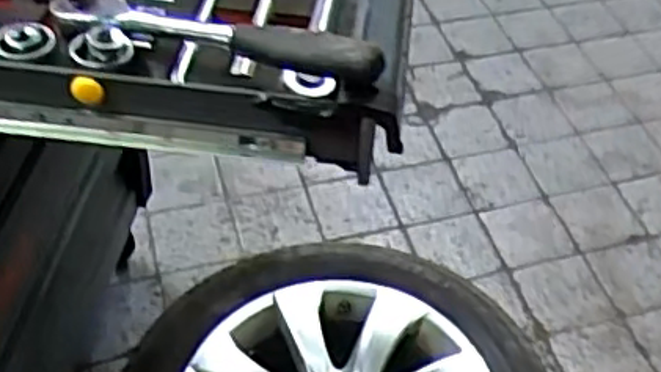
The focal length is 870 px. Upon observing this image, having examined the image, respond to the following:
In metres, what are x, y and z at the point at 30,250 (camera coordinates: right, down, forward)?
(-0.381, 0.082, 1.134)

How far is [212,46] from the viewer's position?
589 mm

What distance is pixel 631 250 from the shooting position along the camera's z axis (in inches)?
63.88

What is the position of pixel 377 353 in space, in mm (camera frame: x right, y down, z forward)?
(68, 242, 1265)

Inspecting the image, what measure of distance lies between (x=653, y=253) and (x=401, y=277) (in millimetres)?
588

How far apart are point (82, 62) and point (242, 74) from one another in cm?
10.5

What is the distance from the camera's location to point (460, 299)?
1.283 meters

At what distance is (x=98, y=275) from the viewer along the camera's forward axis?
1.524 meters

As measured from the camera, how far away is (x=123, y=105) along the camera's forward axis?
22.80 inches

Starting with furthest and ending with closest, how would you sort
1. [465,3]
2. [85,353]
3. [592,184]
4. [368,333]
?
[465,3] > [592,184] > [85,353] > [368,333]

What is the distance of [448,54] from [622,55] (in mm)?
414

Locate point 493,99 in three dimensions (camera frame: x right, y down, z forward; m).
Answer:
(0.356, -0.188, 1.893)

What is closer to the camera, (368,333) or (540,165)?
(368,333)

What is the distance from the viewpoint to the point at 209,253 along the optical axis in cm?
159.5

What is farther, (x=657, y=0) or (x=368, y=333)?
(x=657, y=0)

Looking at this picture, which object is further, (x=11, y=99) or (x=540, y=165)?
(x=540, y=165)

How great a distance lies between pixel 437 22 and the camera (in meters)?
2.048

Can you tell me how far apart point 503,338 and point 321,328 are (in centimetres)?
26.0

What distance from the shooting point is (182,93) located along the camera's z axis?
566 millimetres

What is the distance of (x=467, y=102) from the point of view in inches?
73.92

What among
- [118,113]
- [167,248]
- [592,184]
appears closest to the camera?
[118,113]

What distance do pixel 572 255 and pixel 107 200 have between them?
0.832m

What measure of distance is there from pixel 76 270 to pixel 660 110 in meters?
1.263
